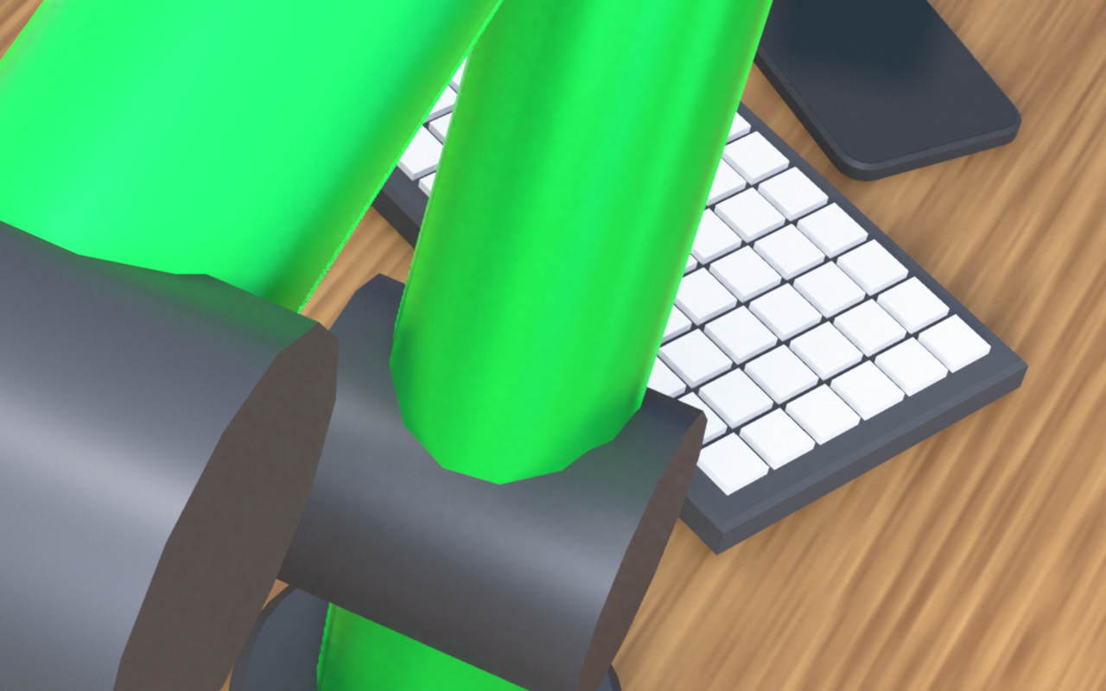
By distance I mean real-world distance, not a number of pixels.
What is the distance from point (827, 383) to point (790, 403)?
0.019 meters

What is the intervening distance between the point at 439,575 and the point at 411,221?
10.54 inches

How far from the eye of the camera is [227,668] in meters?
0.567

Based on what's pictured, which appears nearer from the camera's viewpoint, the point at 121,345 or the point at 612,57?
the point at 121,345

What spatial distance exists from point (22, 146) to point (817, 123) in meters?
0.641

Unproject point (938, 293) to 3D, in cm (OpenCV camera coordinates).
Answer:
(12.2, -1.7, 109.3)

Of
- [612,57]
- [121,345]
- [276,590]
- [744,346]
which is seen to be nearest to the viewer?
[121,345]

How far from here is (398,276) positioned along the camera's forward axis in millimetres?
1078

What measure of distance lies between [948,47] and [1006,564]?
0.223 meters

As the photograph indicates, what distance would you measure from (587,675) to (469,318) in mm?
101

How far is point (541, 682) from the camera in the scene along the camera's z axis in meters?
0.840

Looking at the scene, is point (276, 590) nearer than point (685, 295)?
Yes

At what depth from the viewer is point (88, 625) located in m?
0.497

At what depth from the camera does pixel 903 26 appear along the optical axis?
3.900ft

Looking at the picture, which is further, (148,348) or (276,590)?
(276,590)

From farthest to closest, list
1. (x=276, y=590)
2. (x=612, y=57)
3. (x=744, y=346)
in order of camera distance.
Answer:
(x=744, y=346)
(x=276, y=590)
(x=612, y=57)

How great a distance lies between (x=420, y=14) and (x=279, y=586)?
44.8cm

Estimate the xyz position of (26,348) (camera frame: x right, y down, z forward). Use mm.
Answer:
(-77, 0, 504)

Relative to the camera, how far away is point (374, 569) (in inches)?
32.87

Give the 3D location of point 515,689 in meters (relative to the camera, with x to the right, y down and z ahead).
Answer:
(-0.010, 0.087, 0.878)

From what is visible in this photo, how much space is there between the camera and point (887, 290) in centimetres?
109.0

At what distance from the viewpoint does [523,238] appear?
78.5cm

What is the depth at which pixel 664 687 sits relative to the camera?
98.4 cm
